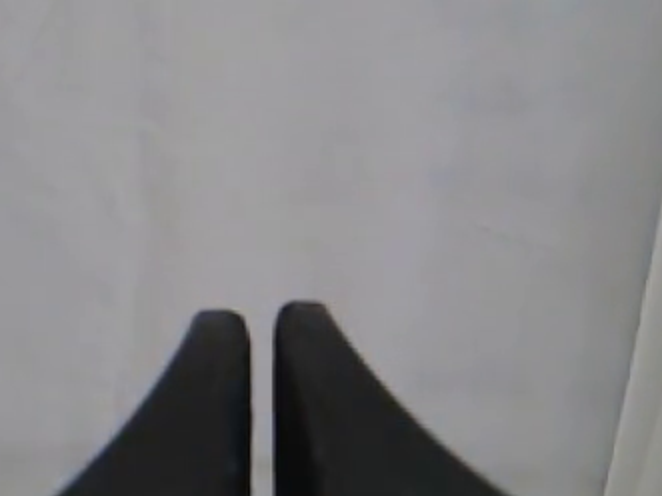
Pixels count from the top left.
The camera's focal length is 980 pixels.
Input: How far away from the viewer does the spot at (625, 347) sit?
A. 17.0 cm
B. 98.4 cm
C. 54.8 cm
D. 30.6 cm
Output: B
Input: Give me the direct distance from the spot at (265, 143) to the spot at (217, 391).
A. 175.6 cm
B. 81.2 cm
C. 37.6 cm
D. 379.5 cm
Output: B
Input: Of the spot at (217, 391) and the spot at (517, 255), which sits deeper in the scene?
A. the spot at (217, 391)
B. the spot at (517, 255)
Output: B
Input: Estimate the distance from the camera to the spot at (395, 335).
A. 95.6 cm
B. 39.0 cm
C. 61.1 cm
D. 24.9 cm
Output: A
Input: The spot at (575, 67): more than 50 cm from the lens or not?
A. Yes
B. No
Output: A
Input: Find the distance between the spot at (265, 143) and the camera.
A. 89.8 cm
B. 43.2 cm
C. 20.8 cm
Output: A
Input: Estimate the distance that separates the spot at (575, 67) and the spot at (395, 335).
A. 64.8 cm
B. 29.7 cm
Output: B
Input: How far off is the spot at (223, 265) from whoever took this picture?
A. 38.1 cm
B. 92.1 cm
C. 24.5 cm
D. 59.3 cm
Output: B
